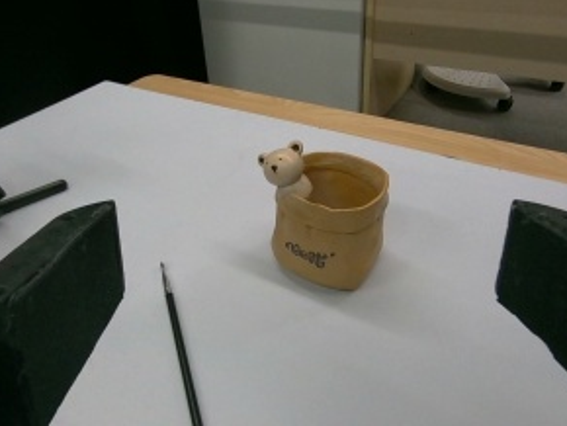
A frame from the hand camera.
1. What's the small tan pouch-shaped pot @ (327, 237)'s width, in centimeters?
approximately 7.4 centimeters
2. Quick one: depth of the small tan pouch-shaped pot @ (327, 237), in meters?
approximately 0.281 meters
